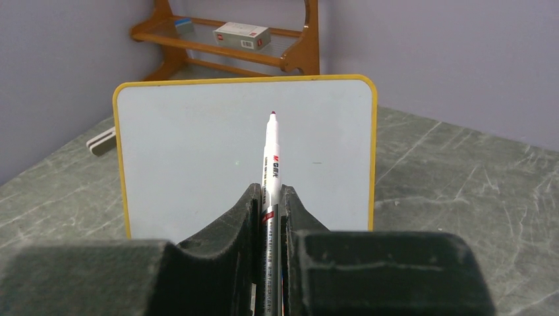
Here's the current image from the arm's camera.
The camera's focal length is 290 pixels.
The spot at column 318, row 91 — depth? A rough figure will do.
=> Estimated at 14 in.
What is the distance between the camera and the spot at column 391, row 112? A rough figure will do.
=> 26 in from the camera.
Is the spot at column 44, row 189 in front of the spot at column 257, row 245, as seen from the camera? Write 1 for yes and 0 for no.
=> 0
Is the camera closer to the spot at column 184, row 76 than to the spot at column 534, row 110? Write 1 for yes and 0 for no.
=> 0
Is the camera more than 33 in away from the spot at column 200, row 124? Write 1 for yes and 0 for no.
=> 0
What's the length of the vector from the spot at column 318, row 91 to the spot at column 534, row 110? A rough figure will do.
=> About 18 in apart.
